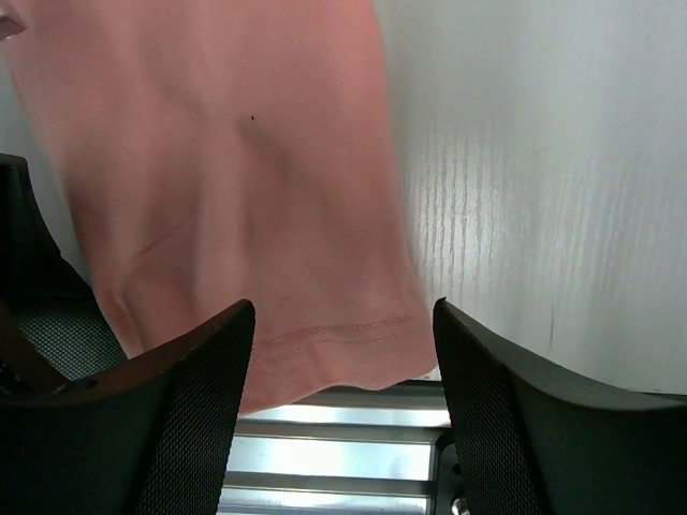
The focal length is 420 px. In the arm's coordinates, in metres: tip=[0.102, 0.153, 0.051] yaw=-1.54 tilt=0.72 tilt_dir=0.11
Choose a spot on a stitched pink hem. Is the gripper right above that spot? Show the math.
Stitched pink hem: pixel (333, 338)
Going straight down, the gripper lands at: (352, 282)
Error right in the picture ≈ -0.010 m
Error up in the picture ≈ -0.027 m
Picture right, in the arm's axes = (cos(yaw), sin(yaw)) = (cos(-1.54), sin(-1.54)) = (0.031, -1.000)
Picture up, in the arm's axes = (-sin(yaw), cos(yaw)) = (1.000, 0.031)
Move = error right × picture right + error up × picture up = -0.010 × (0.031, -1.000) + (-0.027) × (1.000, 0.031) = (-0.027, 0.009) m
Target = tip + move = (0.102, 0.153) + (-0.027, 0.009) = (0.075, 0.162) m
Length of the move = √((-0.027)² + 0.009²) = 0.028 m
Lined up (within 0.02 m)? 0.028 ≥ 0.02, so no
